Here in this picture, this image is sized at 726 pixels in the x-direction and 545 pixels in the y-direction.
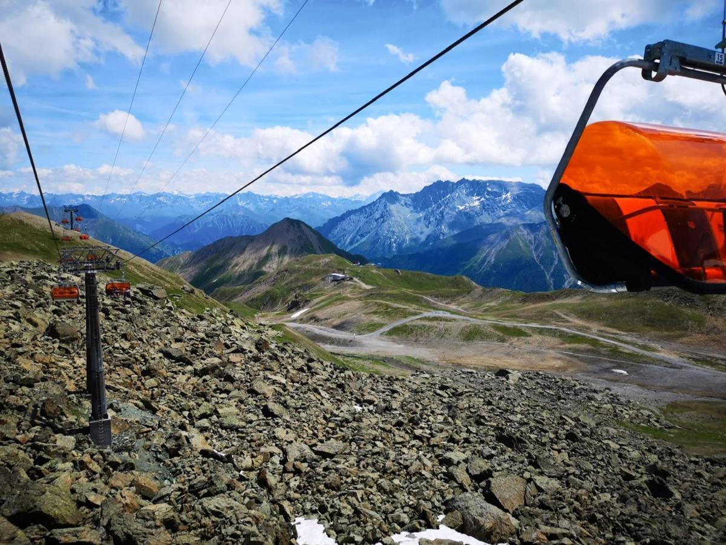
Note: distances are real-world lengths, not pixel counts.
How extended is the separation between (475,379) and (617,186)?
5586 centimetres

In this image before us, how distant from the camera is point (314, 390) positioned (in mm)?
35375

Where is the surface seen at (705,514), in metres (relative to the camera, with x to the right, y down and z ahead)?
(21.58, 15.22, 27.56)

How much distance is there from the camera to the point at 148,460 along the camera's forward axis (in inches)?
765

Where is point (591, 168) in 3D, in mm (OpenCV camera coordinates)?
(3059, -1398, 5863)

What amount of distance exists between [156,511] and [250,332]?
33.8 m

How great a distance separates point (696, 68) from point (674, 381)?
78.8 m

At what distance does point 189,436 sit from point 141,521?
7042 millimetres

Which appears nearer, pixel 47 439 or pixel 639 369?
pixel 47 439

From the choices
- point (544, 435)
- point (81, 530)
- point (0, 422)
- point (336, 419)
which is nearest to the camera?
point (81, 530)

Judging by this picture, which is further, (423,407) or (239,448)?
(423,407)

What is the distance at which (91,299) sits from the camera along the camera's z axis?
19969 mm

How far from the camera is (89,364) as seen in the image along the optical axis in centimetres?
1989

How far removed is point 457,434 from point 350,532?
15.1 m

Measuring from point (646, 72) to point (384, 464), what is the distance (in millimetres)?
23380

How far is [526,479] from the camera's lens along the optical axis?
84.8ft

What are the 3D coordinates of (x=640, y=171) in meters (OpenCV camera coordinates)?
(3.66, -1.33, 5.78)

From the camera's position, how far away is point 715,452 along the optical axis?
129 feet

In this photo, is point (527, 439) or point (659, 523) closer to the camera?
point (659, 523)

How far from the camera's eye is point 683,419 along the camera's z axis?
1988 inches

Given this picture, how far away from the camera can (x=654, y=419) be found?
48.9 meters

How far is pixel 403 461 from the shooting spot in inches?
992

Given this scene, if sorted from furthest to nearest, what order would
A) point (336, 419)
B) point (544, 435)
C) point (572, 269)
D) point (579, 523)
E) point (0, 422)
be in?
point (544, 435) → point (336, 419) → point (579, 523) → point (0, 422) → point (572, 269)
